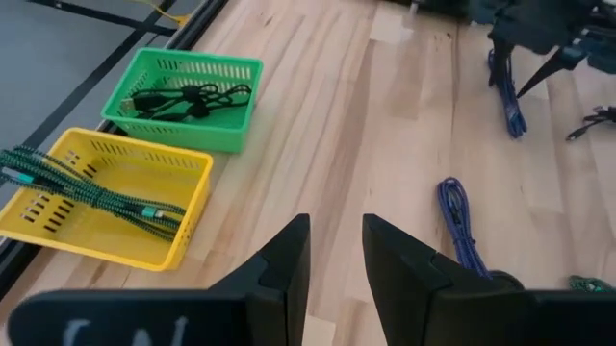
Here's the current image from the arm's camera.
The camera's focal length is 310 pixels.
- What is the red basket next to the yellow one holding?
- It's green, not red; it holds black cables
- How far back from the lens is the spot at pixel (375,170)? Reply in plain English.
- Depth: 36.4 cm.
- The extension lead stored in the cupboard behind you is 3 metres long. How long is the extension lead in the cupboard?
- 3 metres
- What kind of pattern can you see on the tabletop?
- Wood grain in planks
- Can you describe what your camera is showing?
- Bundled cables lie on a wooden table and in two plastic baskets, with dark gripper fingers in the foreground.
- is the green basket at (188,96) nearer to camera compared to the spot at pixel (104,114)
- No.
